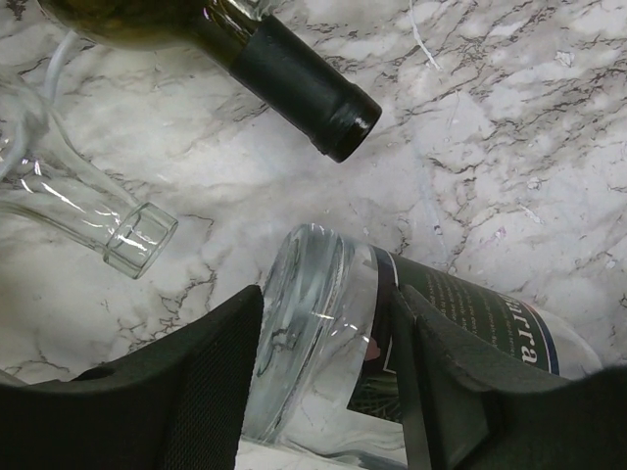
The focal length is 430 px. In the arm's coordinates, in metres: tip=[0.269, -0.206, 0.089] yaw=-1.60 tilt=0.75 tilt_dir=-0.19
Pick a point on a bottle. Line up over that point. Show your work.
Bottle: pixel (322, 405)
Going straight down, the gripper lands at: (324, 292)
Gap right in the picture ≈ -0.002 m
Gap up in the picture ≈ -0.038 m
Picture right, in the arm's axes = (cos(yaw), sin(yaw)) = (cos(-1.60), sin(-1.60)) = (-0.029, -1.000)
Picture up, in the arm's axes = (-sin(yaw), cos(yaw)) = (1.000, -0.029)
Move = gap right · picture right + gap up · picture up = -0.002 · (-0.029, -1.000) + (-0.038) · (1.000, -0.029) = (-0.038, 0.003) m
Goal = tip + move = (0.269, -0.206) + (-0.038, 0.003) = (0.231, -0.203) m
Length of the move = √((-0.038)² + 0.003²) = 0.038 m
Lined up already (within 0.02 m)? 0.038 ≥ 0.02, so no
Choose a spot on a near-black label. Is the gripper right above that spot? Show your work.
Near-black label: pixel (496, 317)
Going straight down, the gripper lands at: (324, 292)
Gap right in the picture ≈ 0.066 m
Gap up in the picture ≈ -0.013 m
Picture right, in the arm's axes = (cos(yaw), sin(yaw)) = (cos(-1.60), sin(-1.60)) = (-0.029, -1.000)
Picture up, in the arm's axes = (-sin(yaw), cos(yaw)) = (1.000, -0.029)
Move = gap right · picture right + gap up · picture up = 0.066 · (-0.029, -1.000) + (-0.013) · (1.000, -0.029) = (-0.015, -0.066) m
Goal = tip + move = (0.269, -0.206) + (-0.015, -0.066) = (0.254, -0.272) m
Length of the move = √((-0.015)² + (-0.066)²) = 0.068 m
Lined up (within 0.02 m)? 0.068 ≥ 0.02, so no
